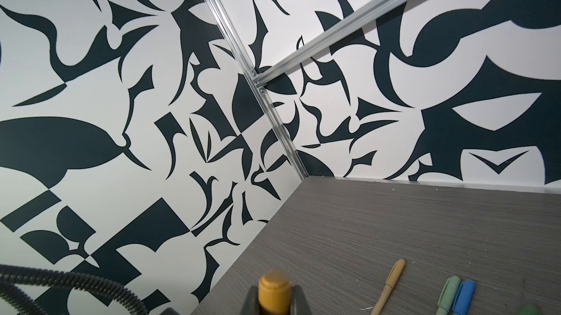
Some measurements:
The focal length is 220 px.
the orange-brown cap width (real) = 0.5 inches
